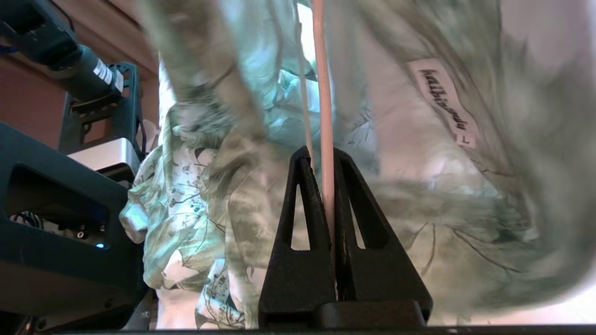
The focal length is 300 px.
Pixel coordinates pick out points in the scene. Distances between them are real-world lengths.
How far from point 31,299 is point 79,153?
25.5 cm

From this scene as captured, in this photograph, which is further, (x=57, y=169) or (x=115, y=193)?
(x=115, y=193)

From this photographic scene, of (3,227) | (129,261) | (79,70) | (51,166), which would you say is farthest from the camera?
(79,70)

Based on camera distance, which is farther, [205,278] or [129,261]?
[129,261]

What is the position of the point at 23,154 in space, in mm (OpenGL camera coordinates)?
(-290, 15, -311)

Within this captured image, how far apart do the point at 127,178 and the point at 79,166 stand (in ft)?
0.383

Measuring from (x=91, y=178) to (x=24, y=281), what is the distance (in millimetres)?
136

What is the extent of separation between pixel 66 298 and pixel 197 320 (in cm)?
20.1

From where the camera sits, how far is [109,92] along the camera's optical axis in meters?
0.565

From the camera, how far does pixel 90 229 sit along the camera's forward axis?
46.0cm

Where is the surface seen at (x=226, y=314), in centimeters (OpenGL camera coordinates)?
(-7.0, -13.8, -28.2)

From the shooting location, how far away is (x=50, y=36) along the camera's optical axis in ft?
1.507

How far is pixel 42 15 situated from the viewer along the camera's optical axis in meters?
0.438

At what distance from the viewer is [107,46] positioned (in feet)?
4.183

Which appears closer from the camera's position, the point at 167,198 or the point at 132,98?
the point at 167,198

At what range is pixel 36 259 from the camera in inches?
11.59

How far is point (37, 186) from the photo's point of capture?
0.338m

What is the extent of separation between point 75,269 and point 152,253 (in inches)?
3.16

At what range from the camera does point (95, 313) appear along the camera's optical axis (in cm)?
39.5

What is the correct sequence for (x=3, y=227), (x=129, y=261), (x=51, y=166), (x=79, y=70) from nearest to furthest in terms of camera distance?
(x=3, y=227) < (x=51, y=166) < (x=129, y=261) < (x=79, y=70)

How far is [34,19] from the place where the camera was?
17.22 inches

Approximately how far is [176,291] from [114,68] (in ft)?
1.535

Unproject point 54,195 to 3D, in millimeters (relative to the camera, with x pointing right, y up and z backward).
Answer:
(-300, -33, -363)
